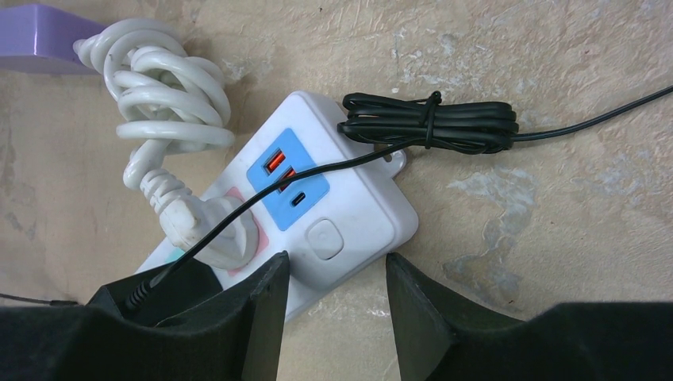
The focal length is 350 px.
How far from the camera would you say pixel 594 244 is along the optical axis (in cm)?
12.5

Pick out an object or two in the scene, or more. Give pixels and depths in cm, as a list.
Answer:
- white plug (226,238): 15.1 cm

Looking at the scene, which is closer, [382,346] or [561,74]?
[561,74]

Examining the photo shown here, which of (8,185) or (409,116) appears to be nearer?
(409,116)

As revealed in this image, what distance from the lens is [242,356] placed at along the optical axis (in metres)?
0.07

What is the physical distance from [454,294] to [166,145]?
0.439ft

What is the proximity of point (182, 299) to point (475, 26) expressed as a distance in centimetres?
17.6

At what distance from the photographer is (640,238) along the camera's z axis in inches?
4.66

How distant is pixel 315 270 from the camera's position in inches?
5.70

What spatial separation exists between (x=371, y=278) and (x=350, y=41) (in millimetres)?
114

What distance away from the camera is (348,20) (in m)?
0.16

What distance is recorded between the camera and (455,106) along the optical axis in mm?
124

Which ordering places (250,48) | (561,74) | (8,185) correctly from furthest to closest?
(8,185) > (250,48) > (561,74)

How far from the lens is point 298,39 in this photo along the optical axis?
17.7 cm

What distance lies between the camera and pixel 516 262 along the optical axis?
0.14 m

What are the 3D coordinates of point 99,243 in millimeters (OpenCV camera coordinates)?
(-203, 40, 284)

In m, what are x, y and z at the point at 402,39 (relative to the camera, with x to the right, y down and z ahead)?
(0.026, -0.069, 0.152)

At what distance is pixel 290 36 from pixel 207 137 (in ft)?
0.23
